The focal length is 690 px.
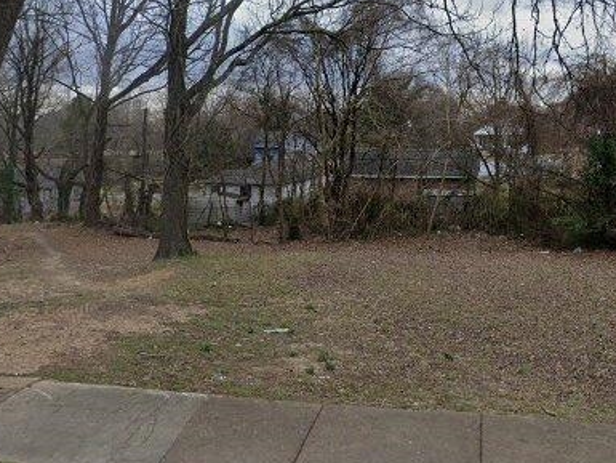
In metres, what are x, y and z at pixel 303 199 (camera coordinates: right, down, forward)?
(-0.11, -1.00, 20.63)

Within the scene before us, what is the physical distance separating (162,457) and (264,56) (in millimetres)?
15855

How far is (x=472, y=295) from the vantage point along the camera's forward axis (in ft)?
29.4

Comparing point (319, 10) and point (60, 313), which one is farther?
point (319, 10)

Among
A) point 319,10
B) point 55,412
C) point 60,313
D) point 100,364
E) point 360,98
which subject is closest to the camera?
point 55,412

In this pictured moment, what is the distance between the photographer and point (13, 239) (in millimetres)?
20276

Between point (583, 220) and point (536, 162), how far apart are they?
2.50m

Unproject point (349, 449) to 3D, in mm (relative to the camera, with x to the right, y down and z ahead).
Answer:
(246, 1201, 4070)

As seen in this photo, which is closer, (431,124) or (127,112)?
(431,124)

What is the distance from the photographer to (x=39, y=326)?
263 inches

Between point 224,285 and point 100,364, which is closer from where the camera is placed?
point 100,364

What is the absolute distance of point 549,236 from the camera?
16.8 m

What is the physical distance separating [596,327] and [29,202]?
27.0 meters

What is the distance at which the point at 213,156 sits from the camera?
22.3 m

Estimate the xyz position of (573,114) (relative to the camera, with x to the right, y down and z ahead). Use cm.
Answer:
(651, -285, 1630)

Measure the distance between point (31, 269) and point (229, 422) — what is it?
34.9 feet

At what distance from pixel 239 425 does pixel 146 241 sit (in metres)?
18.1

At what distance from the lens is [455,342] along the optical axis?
6.43 m

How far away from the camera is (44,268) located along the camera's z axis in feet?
47.0

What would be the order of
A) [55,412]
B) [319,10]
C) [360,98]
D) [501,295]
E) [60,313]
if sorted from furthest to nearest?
[360,98], [319,10], [501,295], [60,313], [55,412]

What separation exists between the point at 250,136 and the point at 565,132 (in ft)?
33.6

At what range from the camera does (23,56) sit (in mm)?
27703

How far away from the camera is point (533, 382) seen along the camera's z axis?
5202 millimetres
